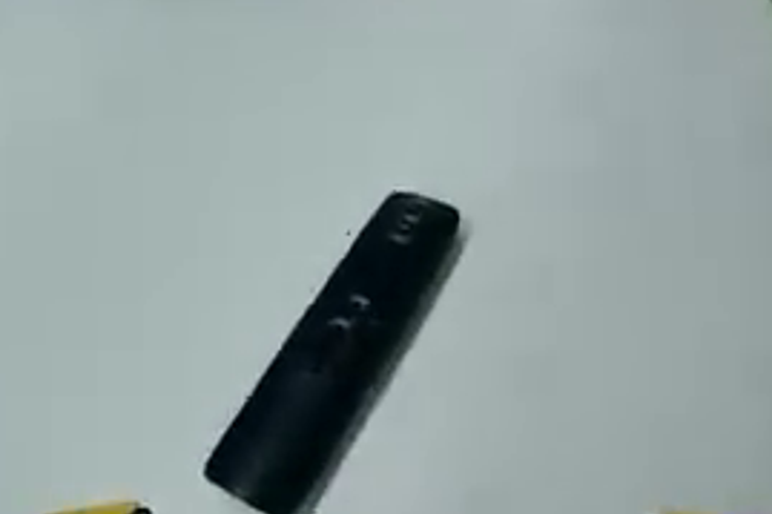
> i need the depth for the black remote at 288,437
Approx. 20.2cm.
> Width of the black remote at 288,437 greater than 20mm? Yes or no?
Yes.
